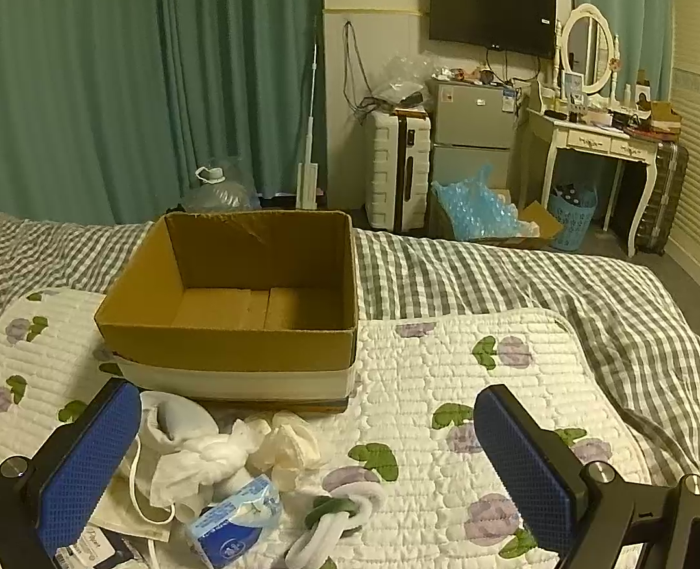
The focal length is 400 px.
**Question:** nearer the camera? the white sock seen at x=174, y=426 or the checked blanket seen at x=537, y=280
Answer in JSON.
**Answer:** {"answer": "white sock"}

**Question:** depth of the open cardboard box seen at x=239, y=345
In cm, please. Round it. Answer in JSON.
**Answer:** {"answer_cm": 30}

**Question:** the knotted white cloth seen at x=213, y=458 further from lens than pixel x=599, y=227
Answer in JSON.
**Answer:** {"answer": false}

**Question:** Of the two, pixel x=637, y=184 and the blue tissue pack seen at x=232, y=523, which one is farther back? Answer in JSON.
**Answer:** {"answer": "pixel x=637, y=184"}

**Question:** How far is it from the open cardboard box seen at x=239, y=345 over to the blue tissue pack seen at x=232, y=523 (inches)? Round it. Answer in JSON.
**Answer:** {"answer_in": 5}

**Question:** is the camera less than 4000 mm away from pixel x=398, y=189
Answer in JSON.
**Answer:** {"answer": true}

